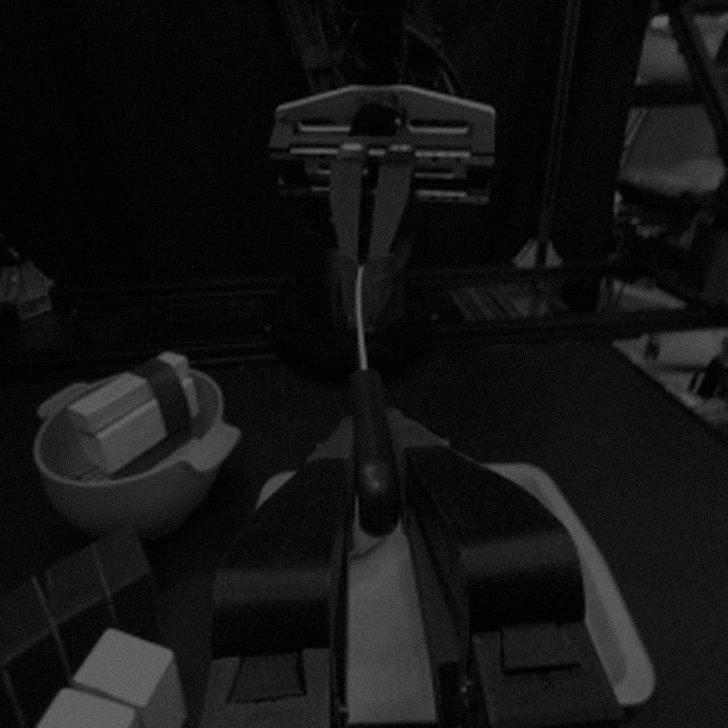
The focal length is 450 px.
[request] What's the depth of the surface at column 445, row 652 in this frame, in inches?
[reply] 4.0 inches
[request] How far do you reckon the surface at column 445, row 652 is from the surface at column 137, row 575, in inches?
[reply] 8.4 inches
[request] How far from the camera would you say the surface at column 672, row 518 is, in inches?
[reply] 14.0 inches
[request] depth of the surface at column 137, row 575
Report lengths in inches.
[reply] 9.9 inches
